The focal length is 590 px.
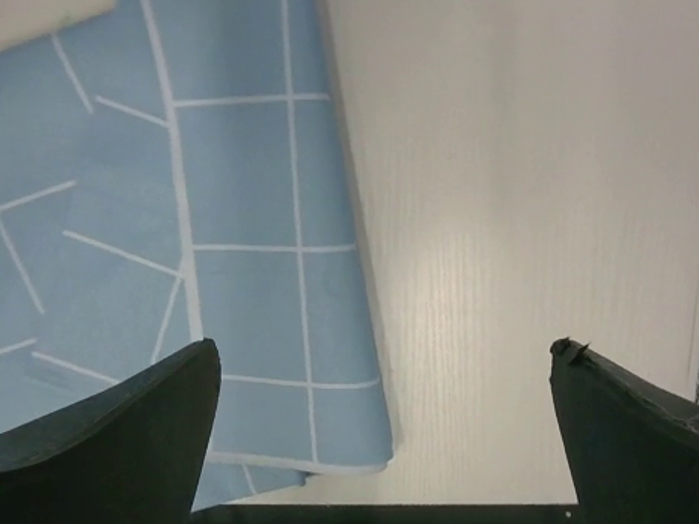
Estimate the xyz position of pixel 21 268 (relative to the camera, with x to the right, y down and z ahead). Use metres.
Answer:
(-0.200, 0.004, 0.372)

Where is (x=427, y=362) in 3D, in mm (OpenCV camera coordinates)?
(49, 63, 363)

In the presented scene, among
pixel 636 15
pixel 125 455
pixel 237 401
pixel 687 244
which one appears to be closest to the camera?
pixel 125 455

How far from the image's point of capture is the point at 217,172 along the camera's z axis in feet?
1.136

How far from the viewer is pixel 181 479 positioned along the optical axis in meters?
0.123

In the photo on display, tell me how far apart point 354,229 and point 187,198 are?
0.329ft

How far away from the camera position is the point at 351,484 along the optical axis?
0.387m

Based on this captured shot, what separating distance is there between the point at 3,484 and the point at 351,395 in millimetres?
288

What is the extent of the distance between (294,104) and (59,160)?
145 millimetres

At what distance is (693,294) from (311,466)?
258 mm

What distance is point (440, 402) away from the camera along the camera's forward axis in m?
0.368

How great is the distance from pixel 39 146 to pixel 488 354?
0.293 meters

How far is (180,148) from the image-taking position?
0.346 metres

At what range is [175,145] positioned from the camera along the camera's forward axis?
1.135 feet

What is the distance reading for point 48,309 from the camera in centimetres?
37.6

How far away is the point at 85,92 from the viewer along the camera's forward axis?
1.125 feet

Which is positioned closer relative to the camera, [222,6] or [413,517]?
[222,6]

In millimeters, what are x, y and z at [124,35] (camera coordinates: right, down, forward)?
(-123, -124, 334)

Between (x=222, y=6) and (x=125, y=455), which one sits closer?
(x=125, y=455)

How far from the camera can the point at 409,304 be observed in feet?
1.167

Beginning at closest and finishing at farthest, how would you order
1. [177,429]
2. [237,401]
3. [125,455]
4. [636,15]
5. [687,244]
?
1. [125,455]
2. [177,429]
3. [636,15]
4. [687,244]
5. [237,401]

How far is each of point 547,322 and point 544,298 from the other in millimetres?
16
